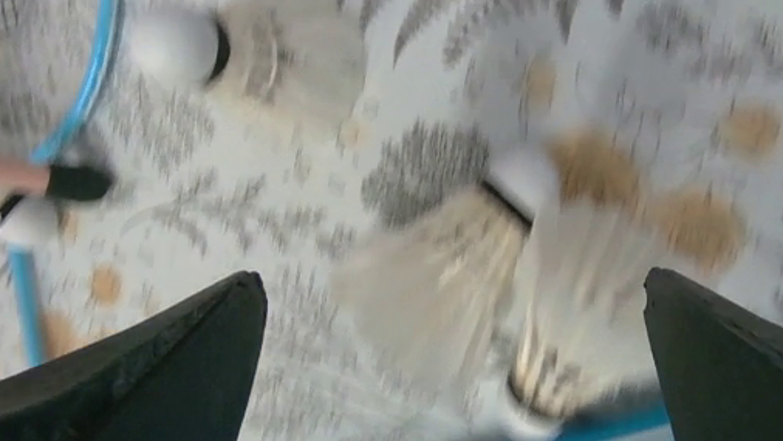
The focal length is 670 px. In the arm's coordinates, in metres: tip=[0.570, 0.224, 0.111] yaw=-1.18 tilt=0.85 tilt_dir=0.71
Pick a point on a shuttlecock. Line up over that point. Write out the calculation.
Shuttlecock: pixel (274, 54)
Going straight down, the gripper lands at: (550, 230)
Gap right in the picture ≈ -0.089 m
Gap up in the picture ≈ 0.063 m
Picture right, in the arm's axes = (cos(yaw), sin(yaw)) = (cos(-1.18), sin(-1.18)) = (0.381, -0.925)
Picture up, in the arm's axes = (-sin(yaw), cos(yaw)) = (0.925, 0.381)
Move = gap right * picture right + gap up * picture up = -0.089 * (0.381, -0.925) + 0.063 * (0.925, 0.381) = (0.024, 0.106) m
New position = tip + move = (0.570, 0.224) + (0.024, 0.106) = (0.594, 0.330) m
Length of the move = sqrt(0.024^2 + 0.106^2) = 0.109 m
Already lined up (within 0.02 m)? 0.109 >= 0.02, so no
